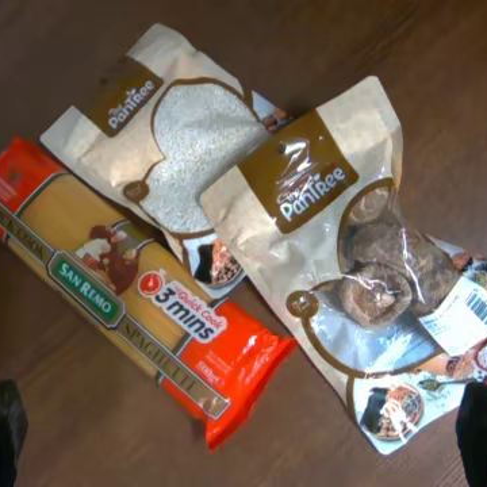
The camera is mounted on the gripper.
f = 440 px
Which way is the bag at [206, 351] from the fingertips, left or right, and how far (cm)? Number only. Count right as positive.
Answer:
-2.7
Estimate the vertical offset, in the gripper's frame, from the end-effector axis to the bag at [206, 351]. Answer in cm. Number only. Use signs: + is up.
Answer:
-13.0
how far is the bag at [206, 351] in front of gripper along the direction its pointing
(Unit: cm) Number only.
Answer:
18.3
